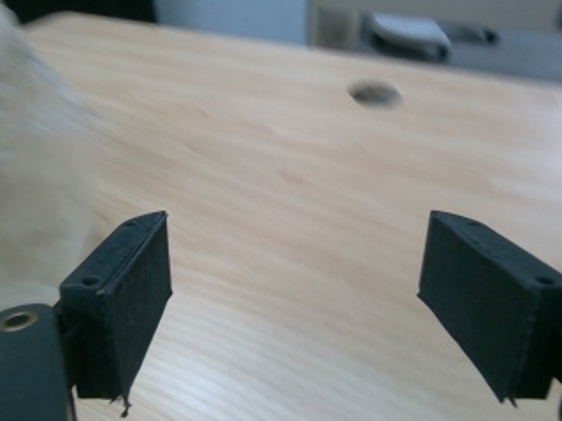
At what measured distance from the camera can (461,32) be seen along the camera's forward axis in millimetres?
1983

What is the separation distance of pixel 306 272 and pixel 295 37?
1.513m

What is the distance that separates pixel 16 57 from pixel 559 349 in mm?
224

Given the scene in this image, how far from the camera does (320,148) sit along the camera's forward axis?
319 millimetres

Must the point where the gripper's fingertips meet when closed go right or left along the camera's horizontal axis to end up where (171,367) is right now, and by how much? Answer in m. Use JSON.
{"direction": "left", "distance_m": 0.059}

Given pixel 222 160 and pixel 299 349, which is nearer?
pixel 299 349

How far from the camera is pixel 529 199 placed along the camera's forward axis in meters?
0.268

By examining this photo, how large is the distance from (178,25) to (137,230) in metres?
1.949

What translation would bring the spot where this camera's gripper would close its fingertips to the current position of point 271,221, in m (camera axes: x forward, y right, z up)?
(0.147, -0.011, 0.001)

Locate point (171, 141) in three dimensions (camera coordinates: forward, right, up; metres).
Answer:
(0.333, -0.097, 0.061)

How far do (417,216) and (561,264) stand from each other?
83mm

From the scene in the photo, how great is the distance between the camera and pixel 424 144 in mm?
318

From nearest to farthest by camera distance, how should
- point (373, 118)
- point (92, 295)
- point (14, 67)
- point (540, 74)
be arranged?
point (92, 295) → point (14, 67) → point (373, 118) → point (540, 74)

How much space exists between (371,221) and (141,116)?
0.808 feet

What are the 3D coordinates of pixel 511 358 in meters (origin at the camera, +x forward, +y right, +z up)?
(0.073, 0.043, -0.028)

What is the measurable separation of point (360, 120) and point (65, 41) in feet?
1.475

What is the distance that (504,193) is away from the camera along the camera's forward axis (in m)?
0.272

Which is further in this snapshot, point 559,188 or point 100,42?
point 100,42

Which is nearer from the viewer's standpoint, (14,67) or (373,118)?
(14,67)

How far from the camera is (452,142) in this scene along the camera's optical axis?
318mm

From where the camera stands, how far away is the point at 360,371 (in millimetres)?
186

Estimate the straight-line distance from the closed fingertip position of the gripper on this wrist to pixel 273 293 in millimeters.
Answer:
113

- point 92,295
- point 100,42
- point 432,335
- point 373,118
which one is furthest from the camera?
point 100,42

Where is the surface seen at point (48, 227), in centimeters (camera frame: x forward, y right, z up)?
(19.9, -12.6, -0.9)

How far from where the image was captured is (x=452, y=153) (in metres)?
0.308

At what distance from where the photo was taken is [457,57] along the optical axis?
1.797 m

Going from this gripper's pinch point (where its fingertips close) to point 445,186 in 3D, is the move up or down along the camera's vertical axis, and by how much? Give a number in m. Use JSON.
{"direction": "up", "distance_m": 0.026}
